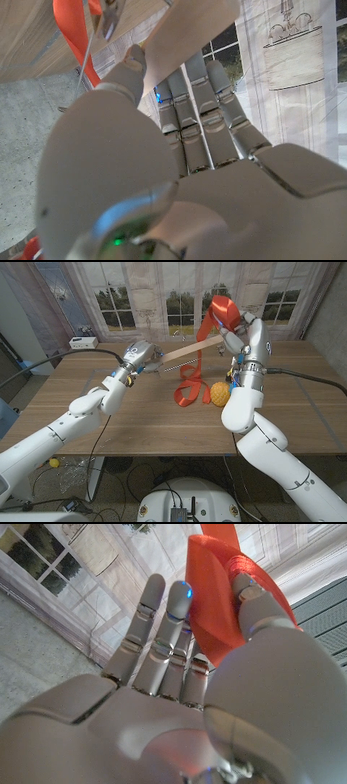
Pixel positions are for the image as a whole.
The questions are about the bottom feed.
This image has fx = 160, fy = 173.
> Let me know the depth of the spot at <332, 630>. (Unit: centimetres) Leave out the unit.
126.7
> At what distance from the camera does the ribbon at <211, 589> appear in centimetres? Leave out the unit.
10.5
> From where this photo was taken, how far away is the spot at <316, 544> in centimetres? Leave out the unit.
56.6
